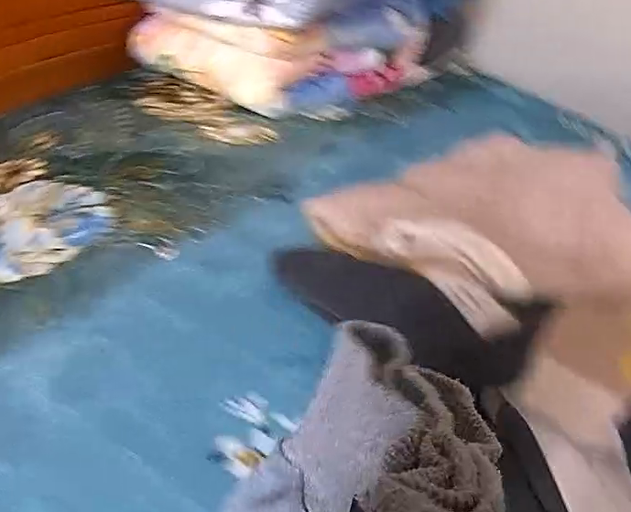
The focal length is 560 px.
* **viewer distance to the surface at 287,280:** 55 centimeters
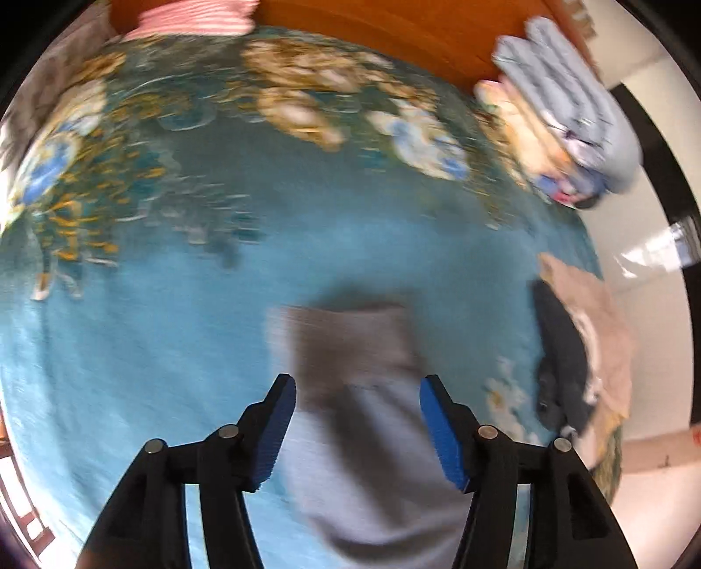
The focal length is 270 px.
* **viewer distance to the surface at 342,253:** 22 centimeters
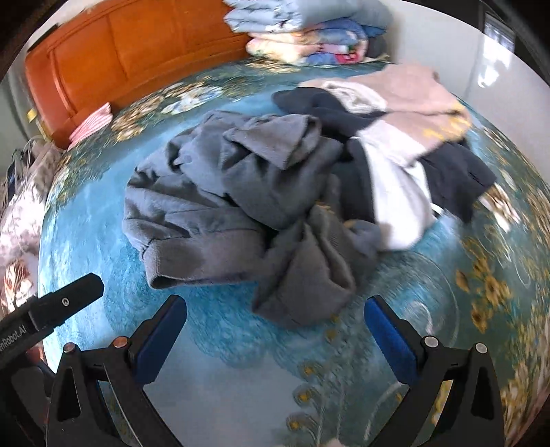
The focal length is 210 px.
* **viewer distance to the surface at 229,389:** 16 centimeters
